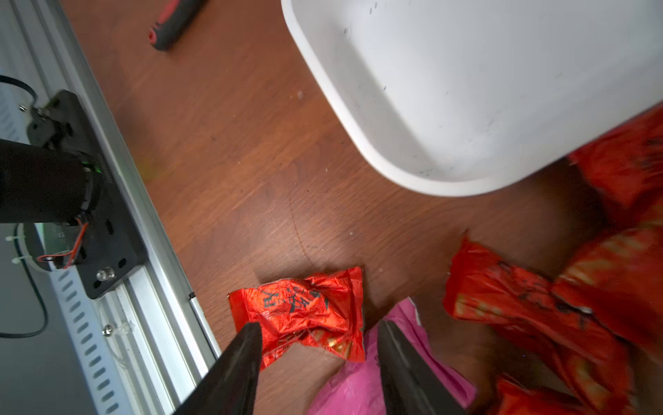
Ignoring left-right and up-down, how far ahead of the fingers along the gripper's pointing direction is the pink tea bag @ [358, 388], in cm? Just the number.
1.5
Ignoring left-right and up-down, how far ahead of the fingers along the gripper's pointing direction is the red tea bag @ [304, 308], in cm? Just the number.
4.5
Ignoring left-right and up-down, how far ahead of the fingers along the gripper's pointing direction is the aluminium rail @ [151, 251], in cm? Just the number.
10.8
Looking through the wrist camera, do I go up or down to face the pink tea bag @ [358, 388] head-on?
down
